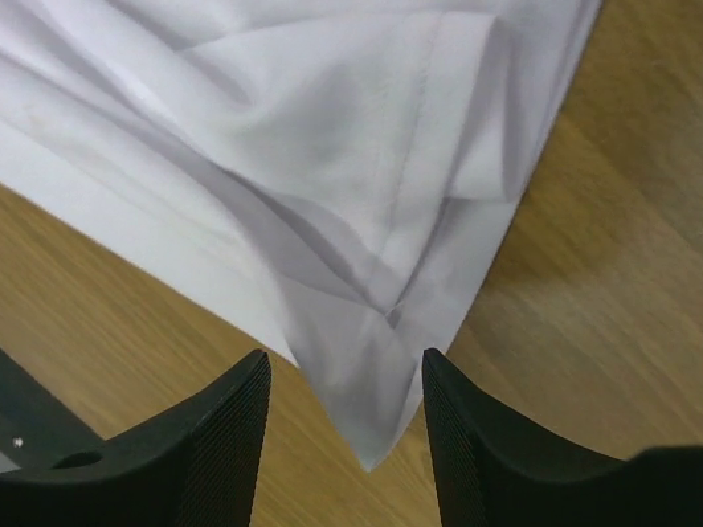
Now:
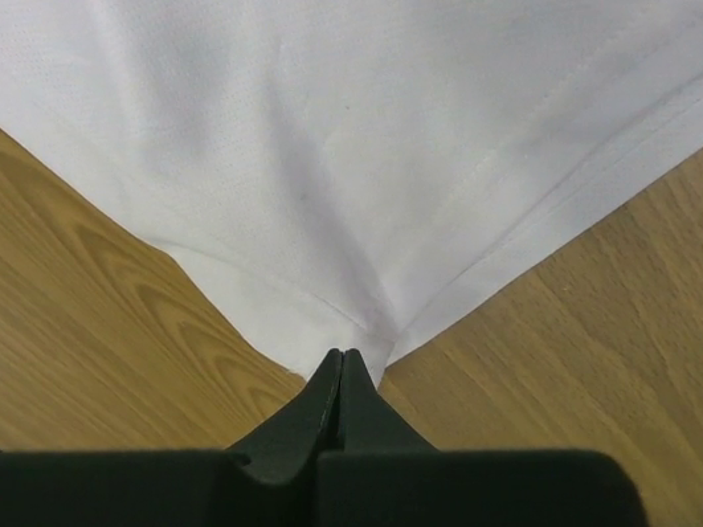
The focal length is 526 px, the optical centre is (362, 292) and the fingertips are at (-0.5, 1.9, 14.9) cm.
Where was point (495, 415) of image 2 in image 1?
[619, 402]
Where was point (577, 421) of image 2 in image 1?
out of view
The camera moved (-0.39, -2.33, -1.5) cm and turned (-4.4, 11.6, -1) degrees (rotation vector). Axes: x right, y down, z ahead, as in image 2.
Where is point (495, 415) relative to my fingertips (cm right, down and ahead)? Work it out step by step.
Match in image 1: (619, 402)
Lens distortion: small
With the camera's turn undone = (619, 402) rotated by (4.4, -11.6, 1) degrees = (494, 357)
Shift in y = 357 - 415 = -58 px
Pixels from centre = 357 - 292 = 65 px
Depth = (focal length · move down - pixels from centre · move ahead) / shift = (526 · (-2.33) - 65 · (-1.5)) / (-58) = (-1225.58 - (-97.5)) / (-58) = -1128.08 / (-58) = 19.4 cm
Right of the camera = (x - centre x) · depth / focal length = (495 - 362) · 19.4 / 526 = 4.9 cm
Down from the camera = (y - centre y) · depth / focal length = (415 - 292) · 19.4 / 526 = 4.5 cm
From the fingertips = (right, down, depth) - fingertips = (4.9, 4.5, 19.4) - (-0.5, 1.9, 14.9) = (5.4, 2.6, 4.5) cm
Is that point where the fingertips would close? no
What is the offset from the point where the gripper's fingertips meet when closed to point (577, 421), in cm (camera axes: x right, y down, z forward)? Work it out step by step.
Match in image 1: out of view, so can't triangulate
Depth by eye ≈ 19.0 cm
Right of the camera = (x - centre x) · depth / focal length = (577 - 362) · 19.0 / 526 = 7.8 cm
Down from the camera = (y - centre y) · depth / focal length = (421 - 292) · 19.0 / 526 = 4.7 cm
From the fingertips = (right, down, depth) - fingertips = (7.8, 4.7, 19.0) - (-0.5, 1.9, 14.9) = (8.3, 2.8, 4.1) cm
Is that point where the fingertips would close? no
